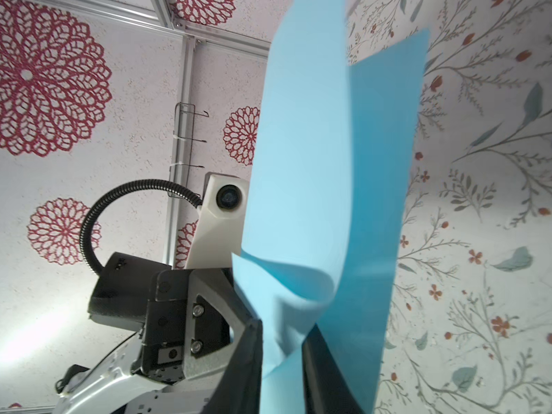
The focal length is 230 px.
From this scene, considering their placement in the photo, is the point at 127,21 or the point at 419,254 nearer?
the point at 419,254

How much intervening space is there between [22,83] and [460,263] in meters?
0.938

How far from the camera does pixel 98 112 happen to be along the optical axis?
621 mm

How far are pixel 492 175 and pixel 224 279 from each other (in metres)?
0.230

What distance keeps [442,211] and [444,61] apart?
0.151m

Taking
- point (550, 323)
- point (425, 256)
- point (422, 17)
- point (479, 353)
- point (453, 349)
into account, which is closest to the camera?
point (550, 323)

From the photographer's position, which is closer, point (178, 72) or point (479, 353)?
point (479, 353)

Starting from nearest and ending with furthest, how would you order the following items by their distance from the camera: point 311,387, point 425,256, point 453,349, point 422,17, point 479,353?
point 311,387 < point 479,353 < point 453,349 < point 425,256 < point 422,17

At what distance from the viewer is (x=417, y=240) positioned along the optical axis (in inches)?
10.16

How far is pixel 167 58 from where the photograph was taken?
643mm

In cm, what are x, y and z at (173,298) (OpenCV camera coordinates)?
(-7.4, 6.1, 17.0)

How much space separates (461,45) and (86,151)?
2.612 ft

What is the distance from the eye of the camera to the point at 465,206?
0.680ft

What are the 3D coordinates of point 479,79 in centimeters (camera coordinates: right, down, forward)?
(18.6, -10.9, 20.2)

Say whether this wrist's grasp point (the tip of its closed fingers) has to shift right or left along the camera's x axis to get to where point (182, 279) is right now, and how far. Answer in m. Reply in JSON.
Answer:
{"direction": "left", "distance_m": 0.071}

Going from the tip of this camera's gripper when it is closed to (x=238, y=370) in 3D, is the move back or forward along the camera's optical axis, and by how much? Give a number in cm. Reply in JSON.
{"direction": "back", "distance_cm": 2.7}

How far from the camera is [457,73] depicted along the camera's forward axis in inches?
8.78

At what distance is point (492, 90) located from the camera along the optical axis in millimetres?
191

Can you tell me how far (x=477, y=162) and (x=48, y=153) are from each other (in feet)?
2.847

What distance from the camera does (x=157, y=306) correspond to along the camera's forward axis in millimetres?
173

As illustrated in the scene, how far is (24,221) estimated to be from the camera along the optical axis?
2.000ft

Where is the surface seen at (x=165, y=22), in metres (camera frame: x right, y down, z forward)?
(-0.288, -0.449, 0.600)

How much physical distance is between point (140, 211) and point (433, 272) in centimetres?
68.9

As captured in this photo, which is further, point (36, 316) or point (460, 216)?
point (36, 316)

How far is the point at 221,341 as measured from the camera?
0.164m

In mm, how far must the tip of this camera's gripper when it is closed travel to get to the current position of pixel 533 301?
188

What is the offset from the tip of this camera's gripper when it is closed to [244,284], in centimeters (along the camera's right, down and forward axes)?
(-2.0, -0.7, 3.8)
